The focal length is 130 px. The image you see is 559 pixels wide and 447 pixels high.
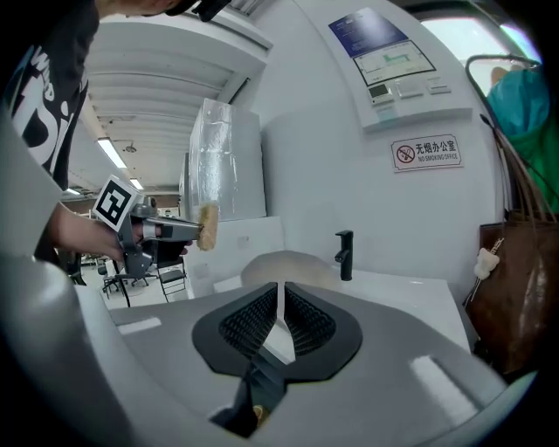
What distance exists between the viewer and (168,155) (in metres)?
2.375

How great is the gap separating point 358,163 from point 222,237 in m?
0.624

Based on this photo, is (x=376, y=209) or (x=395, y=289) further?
(x=376, y=209)

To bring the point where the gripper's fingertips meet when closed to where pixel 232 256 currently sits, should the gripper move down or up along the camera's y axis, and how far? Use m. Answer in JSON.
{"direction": "down", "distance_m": 0.103}

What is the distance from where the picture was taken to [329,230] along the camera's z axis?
0.559m

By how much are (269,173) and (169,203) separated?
4749mm

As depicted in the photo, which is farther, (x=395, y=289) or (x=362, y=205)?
(x=362, y=205)

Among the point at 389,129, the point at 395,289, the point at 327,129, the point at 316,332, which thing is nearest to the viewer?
the point at 316,332

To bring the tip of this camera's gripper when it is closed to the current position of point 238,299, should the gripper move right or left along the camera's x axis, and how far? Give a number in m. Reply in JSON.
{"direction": "left", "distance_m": 0.020}

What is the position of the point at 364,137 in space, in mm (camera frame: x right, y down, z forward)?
(328, -323, 412)

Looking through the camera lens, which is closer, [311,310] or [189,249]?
[311,310]

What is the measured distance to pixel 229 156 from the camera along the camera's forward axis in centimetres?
60.8

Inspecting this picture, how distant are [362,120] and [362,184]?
0.814 feet

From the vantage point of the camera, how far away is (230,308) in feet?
0.218

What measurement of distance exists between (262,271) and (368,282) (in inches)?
14.34

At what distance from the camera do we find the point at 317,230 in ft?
1.978

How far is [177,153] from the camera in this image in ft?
7.958

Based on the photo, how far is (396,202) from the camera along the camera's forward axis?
365 millimetres

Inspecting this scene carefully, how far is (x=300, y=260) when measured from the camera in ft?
1.669

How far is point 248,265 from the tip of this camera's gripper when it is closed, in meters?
0.341

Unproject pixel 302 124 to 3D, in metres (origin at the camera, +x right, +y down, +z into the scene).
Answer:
(0.117, -0.504, 0.598)

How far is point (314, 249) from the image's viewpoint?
618mm

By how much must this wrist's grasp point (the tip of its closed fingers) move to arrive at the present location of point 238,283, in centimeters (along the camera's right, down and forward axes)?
(-14.9, 18.4, 35.0)

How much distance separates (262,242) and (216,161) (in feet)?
1.506

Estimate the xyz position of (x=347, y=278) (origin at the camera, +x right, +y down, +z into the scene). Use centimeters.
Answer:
(22.8, 19.8, 40.1)

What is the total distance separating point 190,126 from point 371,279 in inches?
115.19

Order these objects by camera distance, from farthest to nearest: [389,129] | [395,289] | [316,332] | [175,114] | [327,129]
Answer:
[175,114], [327,129], [389,129], [395,289], [316,332]
